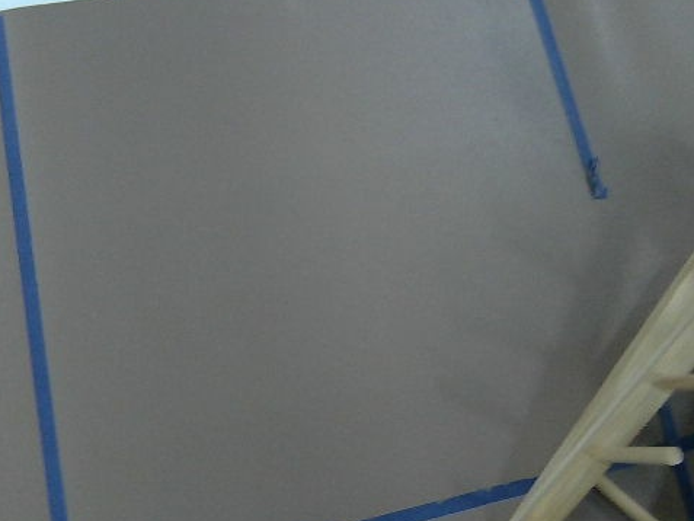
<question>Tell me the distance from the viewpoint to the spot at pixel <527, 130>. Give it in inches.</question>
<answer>20.3 in</answer>
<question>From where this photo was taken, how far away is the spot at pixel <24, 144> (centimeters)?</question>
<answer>45.5 cm</answer>
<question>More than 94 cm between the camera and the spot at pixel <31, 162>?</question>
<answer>no</answer>
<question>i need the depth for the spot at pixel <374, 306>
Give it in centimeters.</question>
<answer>46.5 cm</answer>
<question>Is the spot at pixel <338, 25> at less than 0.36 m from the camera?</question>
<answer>no</answer>
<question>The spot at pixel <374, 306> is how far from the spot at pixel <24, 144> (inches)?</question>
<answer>10.5 in</answer>
